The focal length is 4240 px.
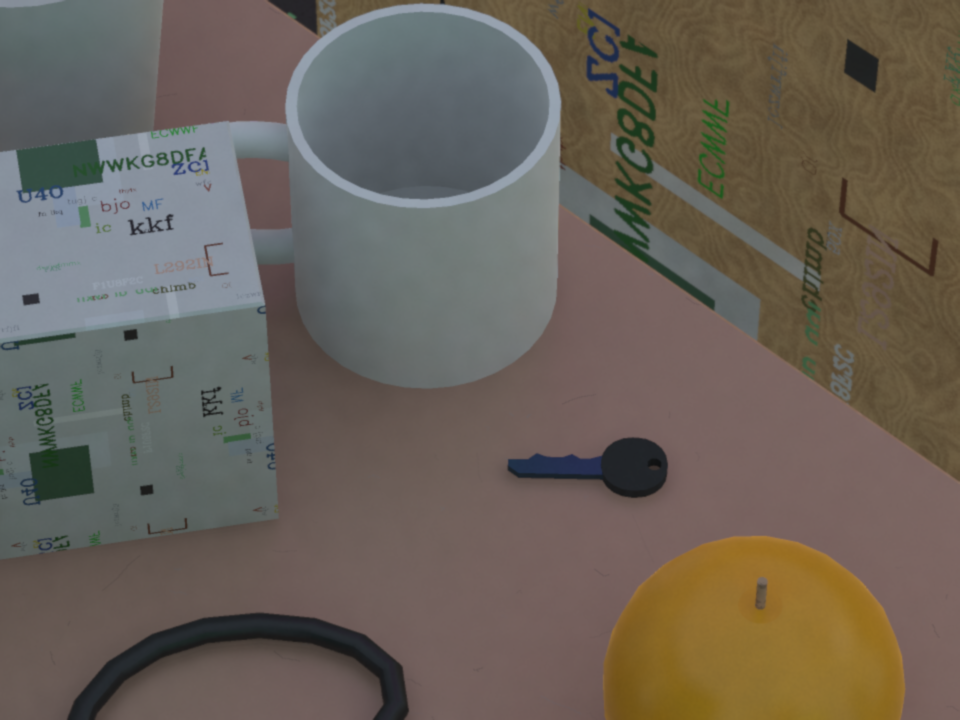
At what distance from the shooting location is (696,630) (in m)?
1.04

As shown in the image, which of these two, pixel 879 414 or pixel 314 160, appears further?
pixel 879 414

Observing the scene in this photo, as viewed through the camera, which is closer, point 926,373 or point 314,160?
point 314,160

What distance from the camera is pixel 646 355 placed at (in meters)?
1.18

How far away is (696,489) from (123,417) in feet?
0.53

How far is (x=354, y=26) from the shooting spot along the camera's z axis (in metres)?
1.15

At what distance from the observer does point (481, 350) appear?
45.80 inches

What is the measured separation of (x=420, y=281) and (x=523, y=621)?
0.10 meters

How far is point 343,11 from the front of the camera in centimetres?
191.1

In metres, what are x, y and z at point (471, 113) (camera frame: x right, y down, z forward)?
(-0.002, -0.069, 1.184)

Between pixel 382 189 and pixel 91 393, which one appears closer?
pixel 91 393

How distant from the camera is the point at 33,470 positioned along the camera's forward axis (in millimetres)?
1106

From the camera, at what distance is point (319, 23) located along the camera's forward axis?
1933mm

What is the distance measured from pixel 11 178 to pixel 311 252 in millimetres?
94

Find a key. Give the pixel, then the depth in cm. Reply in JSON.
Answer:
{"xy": [610, 467], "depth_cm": 114.9}

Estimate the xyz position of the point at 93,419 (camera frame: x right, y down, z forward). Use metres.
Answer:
(-0.100, 0.015, 1.094)

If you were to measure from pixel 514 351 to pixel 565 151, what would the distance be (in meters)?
0.68

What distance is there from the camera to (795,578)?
104.6cm
